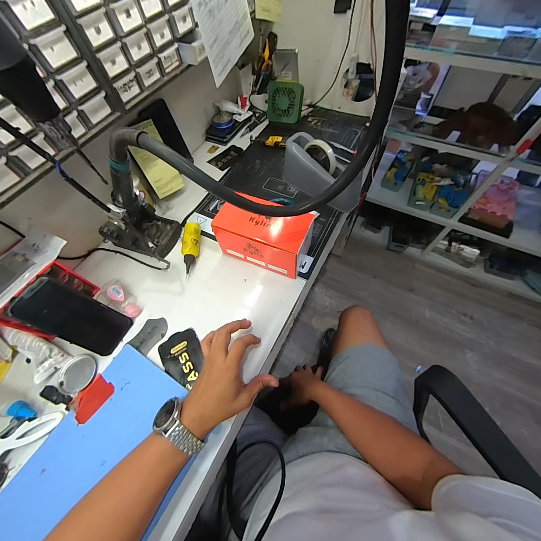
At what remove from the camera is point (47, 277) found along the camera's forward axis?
15.59 inches

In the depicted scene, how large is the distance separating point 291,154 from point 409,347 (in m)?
1.05

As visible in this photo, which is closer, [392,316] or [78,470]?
[78,470]

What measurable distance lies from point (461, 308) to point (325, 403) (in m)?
1.08

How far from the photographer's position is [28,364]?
43.5 centimetres

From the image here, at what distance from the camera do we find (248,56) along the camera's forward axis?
2.286ft

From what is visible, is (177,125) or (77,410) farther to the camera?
(177,125)

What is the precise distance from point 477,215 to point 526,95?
48.9 cm

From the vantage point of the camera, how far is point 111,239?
472 mm

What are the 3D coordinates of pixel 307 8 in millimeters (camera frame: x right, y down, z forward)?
(94, -674, 608)

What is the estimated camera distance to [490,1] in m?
0.88

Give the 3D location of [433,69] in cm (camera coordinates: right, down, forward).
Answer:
(103.3, -127.3, 149.8)

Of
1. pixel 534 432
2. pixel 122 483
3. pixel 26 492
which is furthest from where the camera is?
pixel 534 432

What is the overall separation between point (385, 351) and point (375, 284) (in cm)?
72.7

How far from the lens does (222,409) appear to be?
0.33 metres

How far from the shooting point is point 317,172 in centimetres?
54.9

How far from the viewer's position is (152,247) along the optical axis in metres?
0.53

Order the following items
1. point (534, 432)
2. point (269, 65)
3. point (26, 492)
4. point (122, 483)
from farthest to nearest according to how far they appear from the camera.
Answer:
point (534, 432) → point (269, 65) → point (26, 492) → point (122, 483)

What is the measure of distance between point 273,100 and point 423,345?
1.19 meters

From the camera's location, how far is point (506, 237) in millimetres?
1075

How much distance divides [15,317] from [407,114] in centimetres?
143.7

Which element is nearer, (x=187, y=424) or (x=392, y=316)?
(x=187, y=424)

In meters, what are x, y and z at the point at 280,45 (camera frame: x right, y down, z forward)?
(0.028, -0.661, 0.694)
